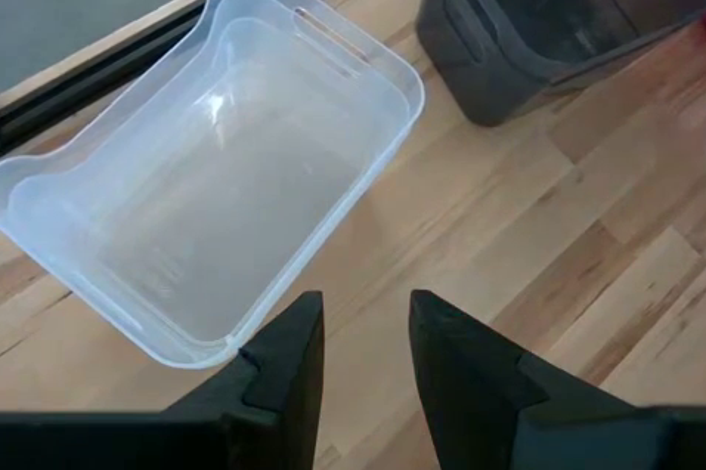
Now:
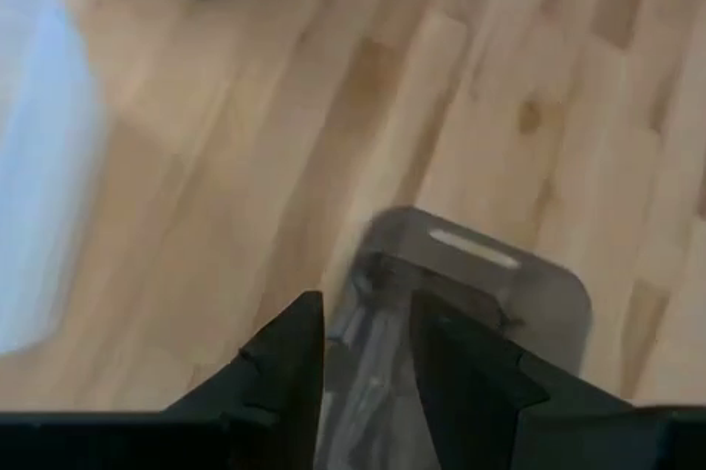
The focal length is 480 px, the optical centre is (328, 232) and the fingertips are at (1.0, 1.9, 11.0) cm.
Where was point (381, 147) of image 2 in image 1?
[573, 331]
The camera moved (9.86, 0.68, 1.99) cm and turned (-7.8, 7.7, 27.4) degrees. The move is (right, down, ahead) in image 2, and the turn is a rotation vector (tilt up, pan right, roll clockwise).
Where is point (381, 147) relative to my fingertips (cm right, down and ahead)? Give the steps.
Same point in image 1: (573, 331)
Lens distortion: small
Without the rotation = (573, 331) rotated by (7.8, -7.7, -27.4) degrees = (500, 162)
Parallax in x = 500 - 381 = 119 px
Pixels from centre = 500 - 328 = 172 px
Depth = (focal length * move right - pixels from centre * move ahead) / parallax = (480 * 9.86 - 172 * 1.99) / 119 = (4732.8 - 342.28) / 119 = 4390.52 / 119 = 36.9 cm
Right of the camera = (x - centre x) * depth / focal length = (381 - 328) * 36.9 / 480 = 4.1 cm
Down from the camera = (y - centre y) * depth / focal length = (147 - 232) * 36.9 / 480 = -6.5 cm
Offset = (right, down, depth) - fingertips = (4.1, -6.5, 36.9) - (1.0, 1.9, 11.0) = (3.1, -8.4, 25.9) cm
Would the fingertips close on that exact spot? no
